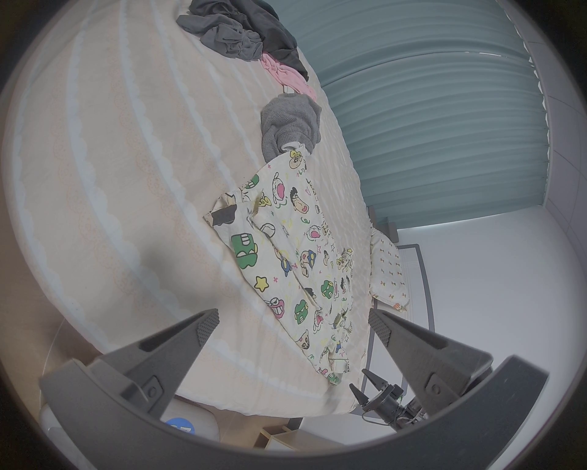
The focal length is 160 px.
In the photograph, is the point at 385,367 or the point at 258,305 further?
the point at 385,367

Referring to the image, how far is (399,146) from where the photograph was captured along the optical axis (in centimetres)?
116.2

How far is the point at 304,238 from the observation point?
328 millimetres

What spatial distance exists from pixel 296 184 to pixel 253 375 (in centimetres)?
36.7

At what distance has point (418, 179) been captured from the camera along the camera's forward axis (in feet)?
4.18

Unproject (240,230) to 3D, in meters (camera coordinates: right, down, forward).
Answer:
(-0.062, -0.005, 0.183)

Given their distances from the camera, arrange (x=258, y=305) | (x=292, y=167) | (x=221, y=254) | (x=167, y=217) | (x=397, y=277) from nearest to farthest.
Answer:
(x=167, y=217)
(x=221, y=254)
(x=258, y=305)
(x=292, y=167)
(x=397, y=277)

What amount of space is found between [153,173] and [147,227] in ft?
0.19

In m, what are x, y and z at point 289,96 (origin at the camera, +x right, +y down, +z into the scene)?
(-0.009, -0.388, 0.357)

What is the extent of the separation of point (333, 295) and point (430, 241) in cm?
159.7

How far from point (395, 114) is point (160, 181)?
165.3 cm

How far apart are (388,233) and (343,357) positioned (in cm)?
146.8

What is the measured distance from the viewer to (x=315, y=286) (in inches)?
14.28

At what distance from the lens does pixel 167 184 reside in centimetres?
13.9

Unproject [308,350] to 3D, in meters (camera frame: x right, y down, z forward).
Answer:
(0.033, 0.249, 0.297)

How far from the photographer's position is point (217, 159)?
19.9 cm

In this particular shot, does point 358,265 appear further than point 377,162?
No

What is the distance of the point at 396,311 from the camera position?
1008 mm

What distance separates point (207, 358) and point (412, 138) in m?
1.80

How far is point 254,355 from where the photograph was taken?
0.19 m

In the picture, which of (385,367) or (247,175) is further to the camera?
(385,367)

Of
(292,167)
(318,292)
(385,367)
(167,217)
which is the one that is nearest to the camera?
(167,217)

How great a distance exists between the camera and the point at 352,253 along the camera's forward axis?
1.840 feet
